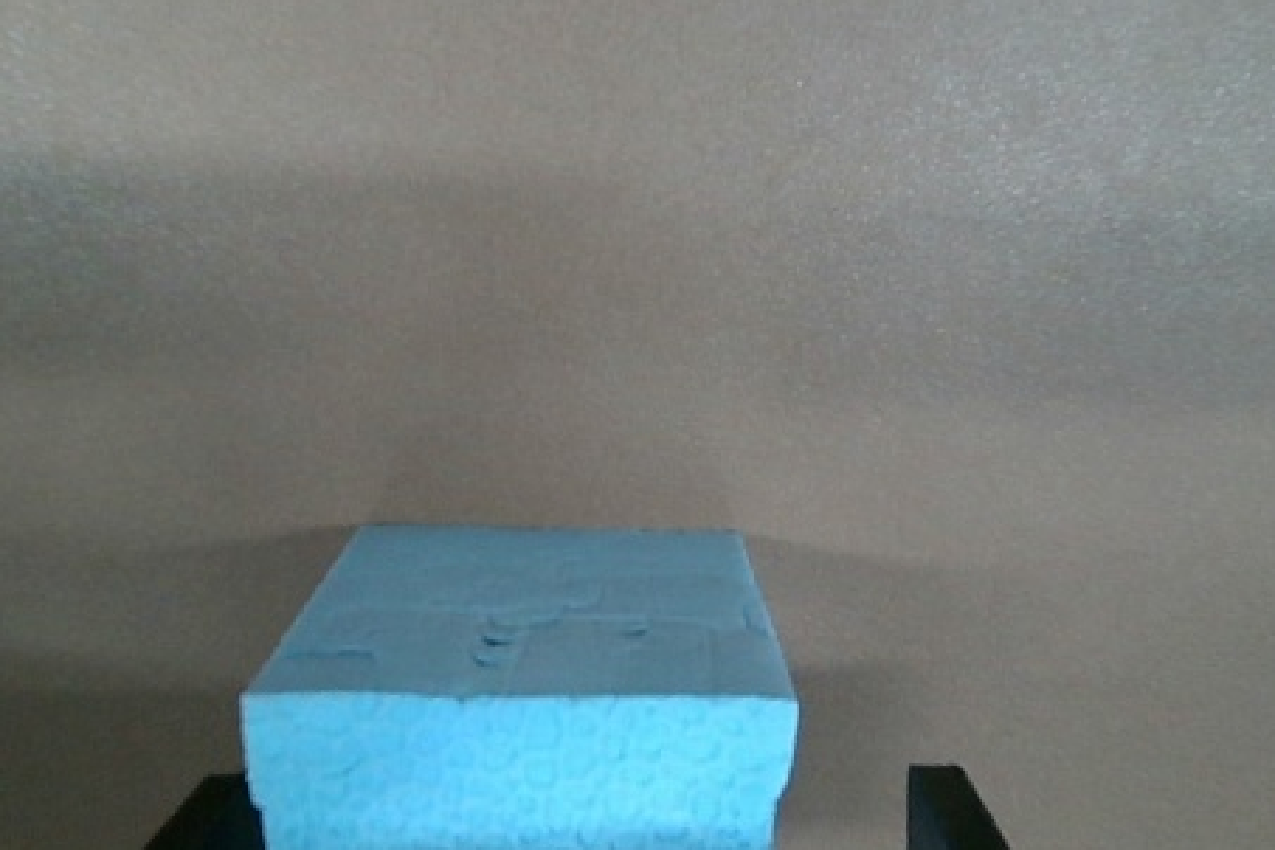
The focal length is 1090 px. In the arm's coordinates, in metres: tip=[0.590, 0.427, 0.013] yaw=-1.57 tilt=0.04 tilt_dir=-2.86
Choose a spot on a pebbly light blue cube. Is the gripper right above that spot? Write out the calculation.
Pebbly light blue cube: pixel (524, 733)
Going straight down, the gripper lands at: (588, 789)
Offset right in the picture ~ -0.004 m
Offset up in the picture ~ 0.029 m
Picture right, in the arm's axes = (cos(yaw), sin(yaw)) = (cos(-1.57), sin(-1.57)) = (0.001, -1.000)
Picture up, in the arm's axes = (-sin(yaw), cos(yaw)) = (1.000, 0.001)
Move = offset right * picture right + offset up * picture up = -0.004 * (0.001, -1.000) + 0.029 * (1.000, 0.001) = (0.029, 0.004) m
New position = tip + move = (0.590, 0.427) + (0.029, 0.004) = (0.619, 0.431) m
Length of the move = sqrt(0.029**2 + 0.004**2) = 0.029 m
Lined up (within 0.02 m)? 0.029 >= 0.02, so no
